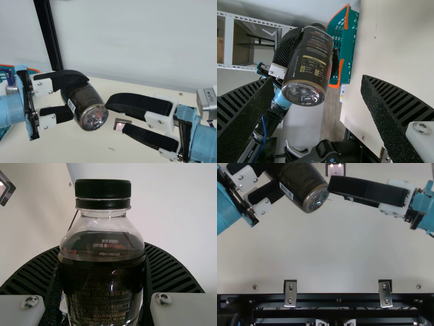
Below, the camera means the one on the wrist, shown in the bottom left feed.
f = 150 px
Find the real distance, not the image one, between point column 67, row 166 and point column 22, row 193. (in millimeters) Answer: 222 mm
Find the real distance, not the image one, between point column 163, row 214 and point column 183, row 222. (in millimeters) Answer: 95 mm
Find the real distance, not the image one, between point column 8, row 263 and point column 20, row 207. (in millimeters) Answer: 148 mm
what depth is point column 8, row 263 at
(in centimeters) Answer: 37.7 cm
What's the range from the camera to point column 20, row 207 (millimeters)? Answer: 355 mm
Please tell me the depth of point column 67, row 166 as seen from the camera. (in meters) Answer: 0.498 m
